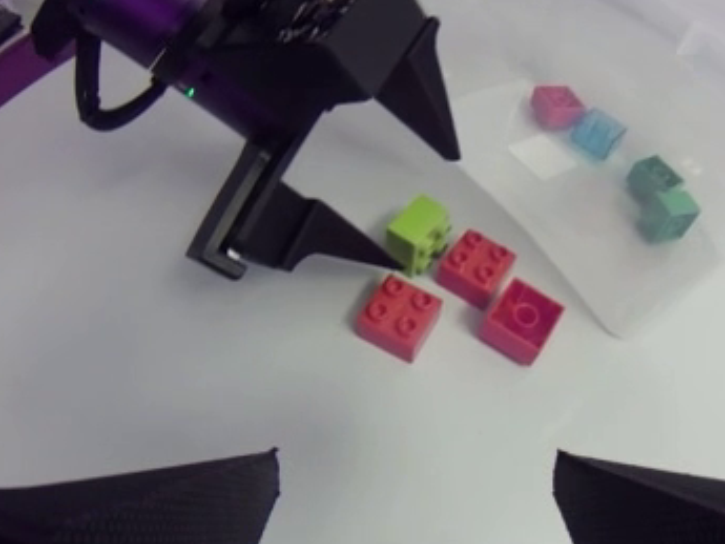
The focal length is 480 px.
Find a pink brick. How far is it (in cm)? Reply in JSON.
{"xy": [522, 316], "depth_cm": 24.4}
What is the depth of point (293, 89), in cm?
13.7
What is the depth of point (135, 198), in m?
0.282
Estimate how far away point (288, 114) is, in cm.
15.5
